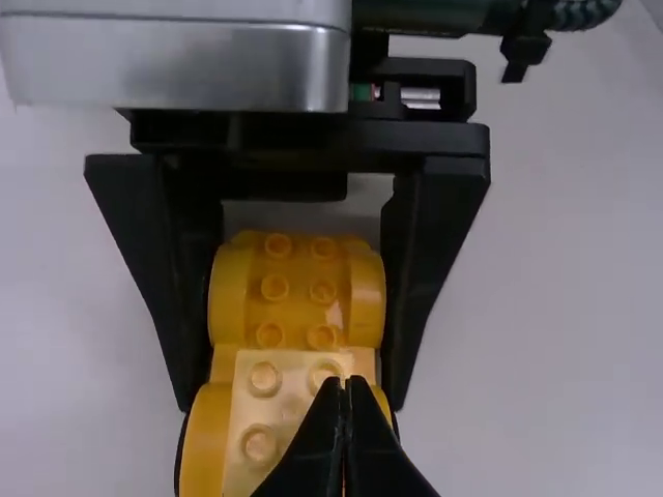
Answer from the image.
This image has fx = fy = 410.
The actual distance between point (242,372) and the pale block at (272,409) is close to 12 millimeters.
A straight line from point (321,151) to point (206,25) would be 57 millimeters long.
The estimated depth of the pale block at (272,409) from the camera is 102 millimeters.
